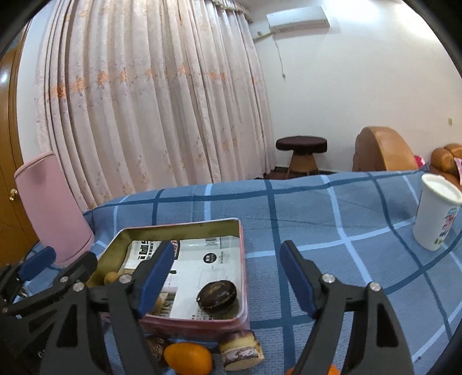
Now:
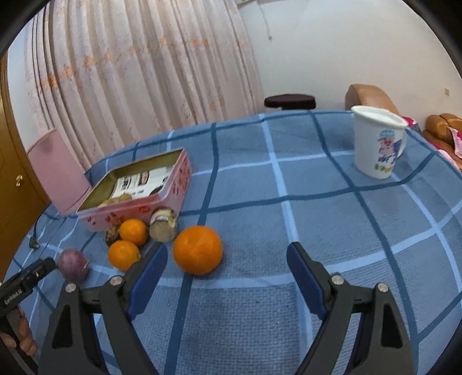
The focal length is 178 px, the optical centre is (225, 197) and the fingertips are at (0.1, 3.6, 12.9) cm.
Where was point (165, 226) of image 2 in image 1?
[252, 361]
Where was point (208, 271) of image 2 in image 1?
out of view
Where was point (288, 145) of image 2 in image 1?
[356, 218]
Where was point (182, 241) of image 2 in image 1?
out of view
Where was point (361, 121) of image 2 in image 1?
[433, 197]
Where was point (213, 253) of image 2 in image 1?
out of view
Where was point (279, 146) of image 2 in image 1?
[347, 220]
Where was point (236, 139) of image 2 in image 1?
[300, 209]
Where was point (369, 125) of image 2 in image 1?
[440, 203]
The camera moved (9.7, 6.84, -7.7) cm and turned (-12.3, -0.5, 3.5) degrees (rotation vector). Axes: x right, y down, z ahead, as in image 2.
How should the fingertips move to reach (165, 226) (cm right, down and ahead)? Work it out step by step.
In image 1: (252, 361)
Lens distortion: too large to triangulate
Depth ≈ 19.2 cm
Right of the camera ≈ -6.9 cm
Down from the camera ≈ 3.3 cm
From the fingertips = (right, down, depth) − fingertips = (-6.9, 3.3, 19.2) − (0.1, 3.6, 12.9) = (-7.0, -0.3, 6.3) cm
Between the fingers? no
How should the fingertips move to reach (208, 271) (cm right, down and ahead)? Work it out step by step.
In image 1: out of view, so can't triangulate
Depth ≈ 14.8 cm
Right of the camera ≈ -1.5 cm
Down from the camera ≈ 6.6 cm
From the fingertips = (right, down, depth) − fingertips = (-1.5, 6.6, 14.8) − (0.1, 3.6, 12.9) = (-1.6, 3.0, 1.9) cm
Between the fingers? no
